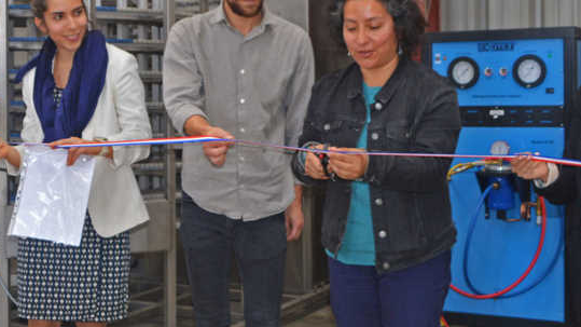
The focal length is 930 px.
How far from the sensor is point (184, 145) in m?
3.00

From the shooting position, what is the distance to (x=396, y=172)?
2.51 m

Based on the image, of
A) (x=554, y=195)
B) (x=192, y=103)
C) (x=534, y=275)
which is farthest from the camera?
(x=534, y=275)

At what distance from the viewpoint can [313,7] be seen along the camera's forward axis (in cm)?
597

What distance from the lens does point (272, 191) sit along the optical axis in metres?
2.93

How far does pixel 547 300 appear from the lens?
5069 mm

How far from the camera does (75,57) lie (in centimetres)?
314

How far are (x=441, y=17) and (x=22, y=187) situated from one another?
5047 millimetres

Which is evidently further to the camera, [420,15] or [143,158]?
[143,158]

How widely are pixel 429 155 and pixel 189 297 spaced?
148 inches

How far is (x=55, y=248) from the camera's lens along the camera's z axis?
10.0 ft

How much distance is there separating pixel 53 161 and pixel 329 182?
3.22 ft

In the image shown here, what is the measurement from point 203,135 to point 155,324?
3117 mm

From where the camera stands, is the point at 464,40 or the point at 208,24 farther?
the point at 464,40

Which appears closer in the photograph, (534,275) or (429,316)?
(429,316)

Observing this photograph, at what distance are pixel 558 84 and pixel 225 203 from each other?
2.64m

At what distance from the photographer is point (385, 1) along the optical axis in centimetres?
261

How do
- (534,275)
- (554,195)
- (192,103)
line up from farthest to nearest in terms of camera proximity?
1. (534,275)
2. (192,103)
3. (554,195)

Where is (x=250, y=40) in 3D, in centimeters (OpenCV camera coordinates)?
(-13, -40, 301)

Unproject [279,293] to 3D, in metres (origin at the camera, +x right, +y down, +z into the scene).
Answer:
(-0.04, 0.42, 3.01)

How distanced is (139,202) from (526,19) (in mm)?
4796

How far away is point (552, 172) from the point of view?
250 centimetres

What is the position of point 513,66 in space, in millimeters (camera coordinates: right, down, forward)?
(1163, -511, 5046)
